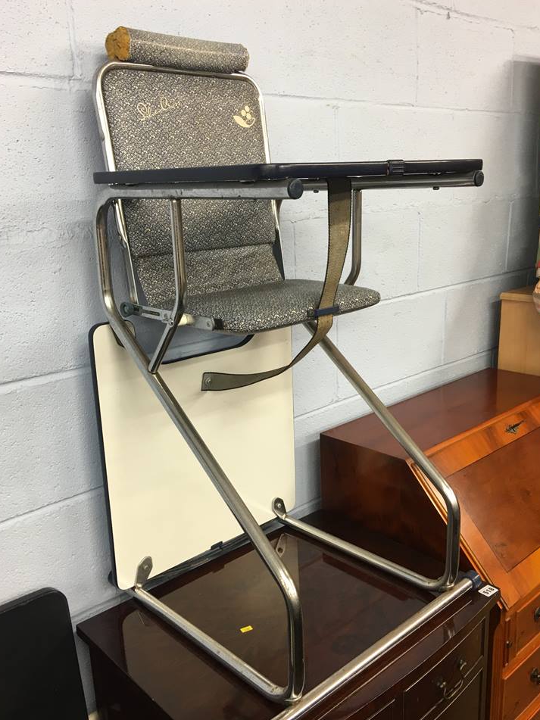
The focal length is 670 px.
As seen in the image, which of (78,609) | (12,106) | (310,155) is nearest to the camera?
(12,106)

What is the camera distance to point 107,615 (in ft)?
3.88

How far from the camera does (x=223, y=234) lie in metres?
1.16

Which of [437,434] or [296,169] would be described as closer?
[296,169]

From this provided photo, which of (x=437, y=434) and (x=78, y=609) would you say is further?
(x=437, y=434)

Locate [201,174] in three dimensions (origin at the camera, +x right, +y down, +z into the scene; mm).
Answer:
(-81, -217, 787)

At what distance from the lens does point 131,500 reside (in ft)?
3.82

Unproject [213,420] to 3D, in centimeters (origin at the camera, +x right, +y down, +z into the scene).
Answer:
(-11, 12, 127)

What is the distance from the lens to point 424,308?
176cm

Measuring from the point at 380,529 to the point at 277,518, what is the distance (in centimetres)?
22

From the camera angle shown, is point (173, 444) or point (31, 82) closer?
point (31, 82)

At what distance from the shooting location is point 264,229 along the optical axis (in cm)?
122

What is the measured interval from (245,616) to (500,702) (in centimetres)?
55

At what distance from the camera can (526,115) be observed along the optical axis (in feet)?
6.52

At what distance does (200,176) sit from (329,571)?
2.65 ft

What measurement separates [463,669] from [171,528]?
57 centimetres

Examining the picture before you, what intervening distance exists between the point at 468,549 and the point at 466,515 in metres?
0.08

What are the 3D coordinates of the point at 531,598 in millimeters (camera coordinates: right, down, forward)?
(497, 454, 1274)

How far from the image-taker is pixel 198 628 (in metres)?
1.09

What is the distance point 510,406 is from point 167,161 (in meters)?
1.01

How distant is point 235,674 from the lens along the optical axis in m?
1.01

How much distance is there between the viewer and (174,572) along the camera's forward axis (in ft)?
4.10

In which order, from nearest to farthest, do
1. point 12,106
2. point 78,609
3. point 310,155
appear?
point 12,106
point 78,609
point 310,155
